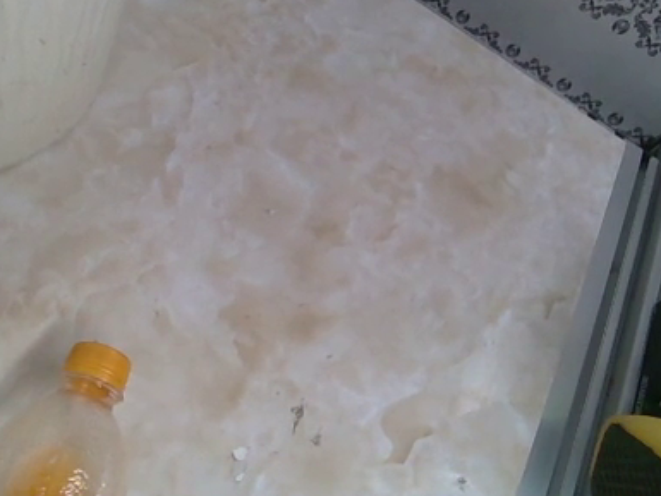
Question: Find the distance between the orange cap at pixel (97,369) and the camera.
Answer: Roughly 29.7 centimeters.

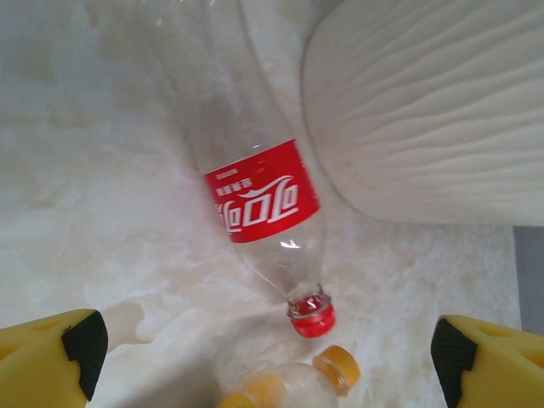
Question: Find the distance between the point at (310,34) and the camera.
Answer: Roughly 29.4 centimeters.

